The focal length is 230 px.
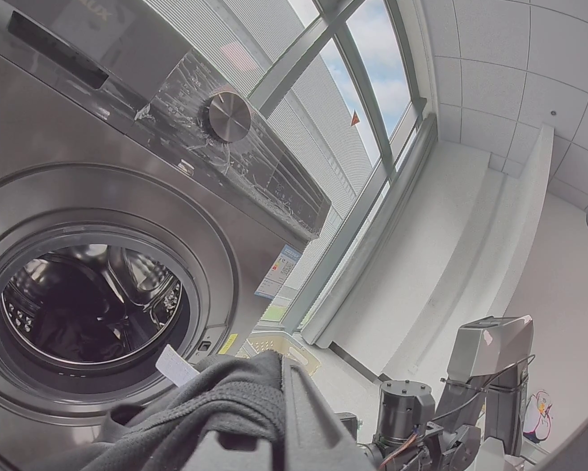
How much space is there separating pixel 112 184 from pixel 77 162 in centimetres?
4.3

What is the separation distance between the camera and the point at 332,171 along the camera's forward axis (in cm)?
177.7

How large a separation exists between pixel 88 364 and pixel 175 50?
513 mm

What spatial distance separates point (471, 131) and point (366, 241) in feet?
5.557

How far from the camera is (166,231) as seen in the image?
26.7cm

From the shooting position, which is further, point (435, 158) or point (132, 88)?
point (435, 158)

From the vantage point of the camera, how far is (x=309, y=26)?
3.440 ft

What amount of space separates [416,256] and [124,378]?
8.283ft

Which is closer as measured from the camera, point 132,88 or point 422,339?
point 132,88

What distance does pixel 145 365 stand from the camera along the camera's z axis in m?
0.347

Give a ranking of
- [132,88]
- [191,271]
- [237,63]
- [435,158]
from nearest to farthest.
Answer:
[132,88]
[191,271]
[237,63]
[435,158]

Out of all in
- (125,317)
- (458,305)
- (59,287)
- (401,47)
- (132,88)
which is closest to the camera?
(132,88)

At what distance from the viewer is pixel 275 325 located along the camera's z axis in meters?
2.084

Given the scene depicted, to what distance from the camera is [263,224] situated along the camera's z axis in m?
0.365

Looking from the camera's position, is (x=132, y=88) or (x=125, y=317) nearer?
(x=132, y=88)

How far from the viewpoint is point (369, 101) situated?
165.1 centimetres

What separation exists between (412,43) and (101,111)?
7.932ft

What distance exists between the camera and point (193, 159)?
0.242 meters

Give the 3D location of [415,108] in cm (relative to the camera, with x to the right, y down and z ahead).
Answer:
(132.2, -135.8, 217.3)

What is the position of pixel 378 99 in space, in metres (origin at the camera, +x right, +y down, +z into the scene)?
(0.721, -1.134, 1.736)

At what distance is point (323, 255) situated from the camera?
2.206 meters

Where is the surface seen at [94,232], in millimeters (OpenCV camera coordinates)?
(-213, -4, 197)

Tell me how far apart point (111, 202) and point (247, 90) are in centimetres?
105.9
